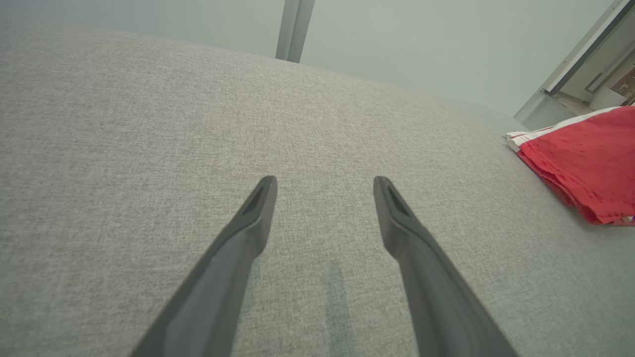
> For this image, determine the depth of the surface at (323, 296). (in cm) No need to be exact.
Maybe 13 cm.
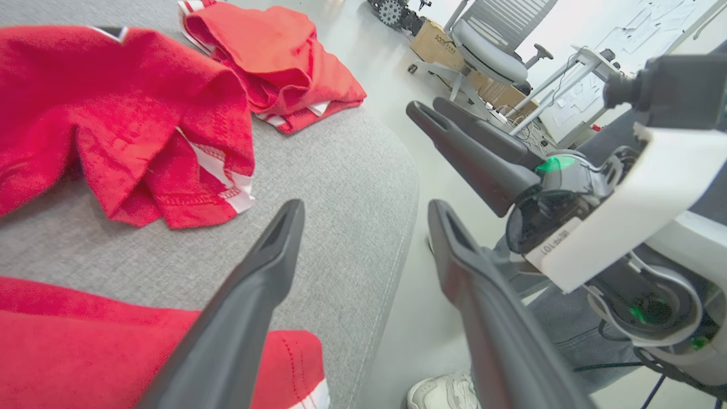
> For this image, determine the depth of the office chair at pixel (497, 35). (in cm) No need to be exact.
Maybe 196 cm.
